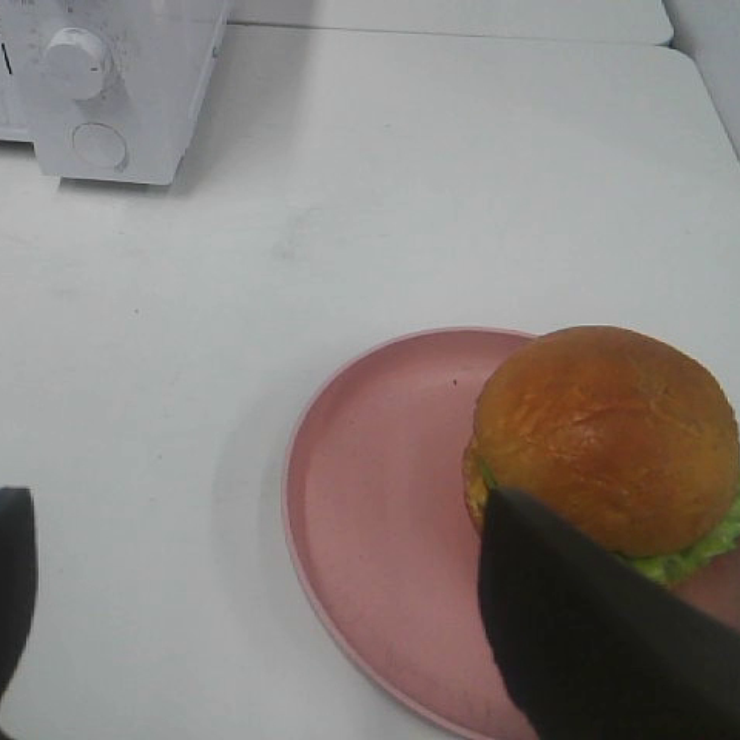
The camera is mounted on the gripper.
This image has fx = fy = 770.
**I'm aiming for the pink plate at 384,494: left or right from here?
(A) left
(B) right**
B

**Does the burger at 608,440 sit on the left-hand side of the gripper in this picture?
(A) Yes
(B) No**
B

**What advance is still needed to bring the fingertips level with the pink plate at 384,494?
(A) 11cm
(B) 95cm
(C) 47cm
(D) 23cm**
D

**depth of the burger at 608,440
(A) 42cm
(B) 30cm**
B

